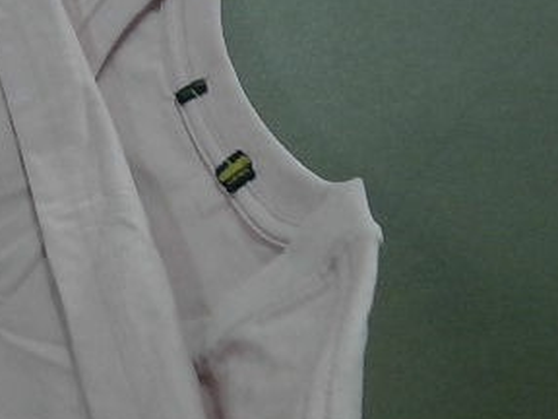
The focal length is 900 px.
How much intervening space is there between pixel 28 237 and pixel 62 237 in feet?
0.053

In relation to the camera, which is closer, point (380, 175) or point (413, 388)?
point (413, 388)

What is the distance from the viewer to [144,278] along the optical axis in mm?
299

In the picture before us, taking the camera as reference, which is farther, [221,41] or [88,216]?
[221,41]

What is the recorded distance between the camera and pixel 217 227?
0.316 m

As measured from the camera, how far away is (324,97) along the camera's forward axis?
1.161 ft

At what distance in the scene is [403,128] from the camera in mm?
351

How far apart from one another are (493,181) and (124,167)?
13.8 centimetres

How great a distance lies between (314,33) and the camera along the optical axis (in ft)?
1.191

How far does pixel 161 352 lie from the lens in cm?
28.4

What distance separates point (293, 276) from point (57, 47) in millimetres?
139

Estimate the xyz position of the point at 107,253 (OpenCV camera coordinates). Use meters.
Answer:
(-0.059, 0.015, 0.305)

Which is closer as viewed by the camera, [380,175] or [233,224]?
[233,224]

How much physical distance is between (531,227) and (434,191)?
0.122ft

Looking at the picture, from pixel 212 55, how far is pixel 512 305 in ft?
0.475

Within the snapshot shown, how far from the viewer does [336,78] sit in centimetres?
35.7

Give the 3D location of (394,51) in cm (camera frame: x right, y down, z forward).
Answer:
(4.5, -6.3, 36.2)

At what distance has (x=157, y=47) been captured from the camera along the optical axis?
34.8cm

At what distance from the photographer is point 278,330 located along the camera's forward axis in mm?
257

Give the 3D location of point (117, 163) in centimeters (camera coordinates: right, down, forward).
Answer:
(-5.8, -1.6, 32.0)
